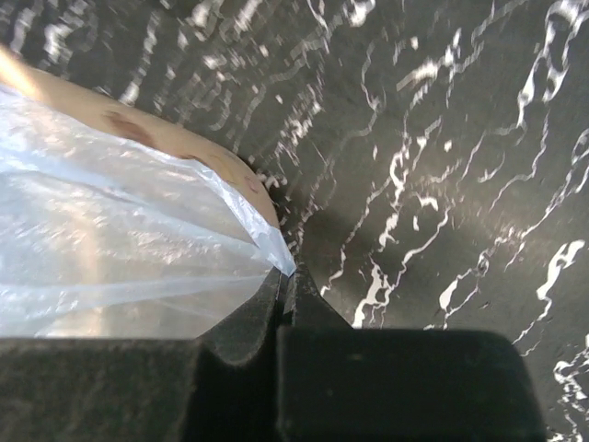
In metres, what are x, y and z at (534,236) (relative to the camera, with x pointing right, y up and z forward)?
(0.186, -0.012, 0.300)

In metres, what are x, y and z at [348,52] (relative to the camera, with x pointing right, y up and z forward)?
(0.047, 0.147, 0.347)

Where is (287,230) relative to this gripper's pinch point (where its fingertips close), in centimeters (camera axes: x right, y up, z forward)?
(-0.4, 1.0, 22.0)

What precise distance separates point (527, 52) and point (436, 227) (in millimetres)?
152

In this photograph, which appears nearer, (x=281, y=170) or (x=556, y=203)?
(x=556, y=203)

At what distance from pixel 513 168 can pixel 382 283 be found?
0.456ft

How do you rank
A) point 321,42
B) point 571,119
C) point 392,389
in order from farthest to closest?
point 321,42 > point 571,119 > point 392,389

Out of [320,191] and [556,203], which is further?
[320,191]

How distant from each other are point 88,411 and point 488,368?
31 mm

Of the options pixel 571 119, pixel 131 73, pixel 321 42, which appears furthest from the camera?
pixel 131 73

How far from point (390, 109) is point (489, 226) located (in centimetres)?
12.6

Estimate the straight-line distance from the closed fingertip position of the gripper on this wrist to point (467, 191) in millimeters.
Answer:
223

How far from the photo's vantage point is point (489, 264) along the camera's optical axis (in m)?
0.31

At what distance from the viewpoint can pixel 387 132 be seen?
1.105 ft

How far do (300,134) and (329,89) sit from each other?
0.05m

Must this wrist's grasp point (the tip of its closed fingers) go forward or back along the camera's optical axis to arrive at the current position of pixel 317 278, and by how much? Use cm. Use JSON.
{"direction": "forward", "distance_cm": 21.1}

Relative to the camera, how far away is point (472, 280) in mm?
316

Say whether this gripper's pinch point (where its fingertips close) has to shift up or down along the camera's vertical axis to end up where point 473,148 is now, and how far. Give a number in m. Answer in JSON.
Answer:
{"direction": "up", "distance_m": 0.077}

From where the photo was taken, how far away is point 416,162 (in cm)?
32.9

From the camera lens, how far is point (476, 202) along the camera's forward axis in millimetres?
314

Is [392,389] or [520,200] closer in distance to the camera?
[392,389]

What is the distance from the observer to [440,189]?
0.32 metres

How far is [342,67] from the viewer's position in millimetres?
349

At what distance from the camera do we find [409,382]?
0.100 feet

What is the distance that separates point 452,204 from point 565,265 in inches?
3.73

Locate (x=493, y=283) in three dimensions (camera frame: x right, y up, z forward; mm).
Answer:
(159, -50, 310)

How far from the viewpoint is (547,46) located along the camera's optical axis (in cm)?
29.5
